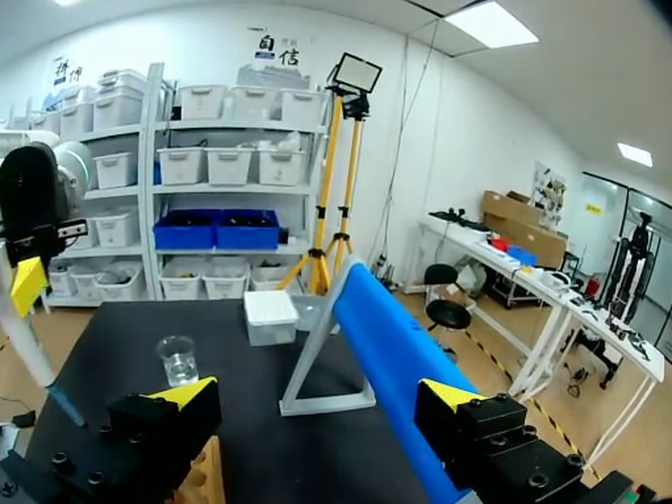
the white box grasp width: 10.8 centimetres.
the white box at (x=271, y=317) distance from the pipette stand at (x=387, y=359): 38.2 centimetres.
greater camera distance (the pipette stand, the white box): The white box.
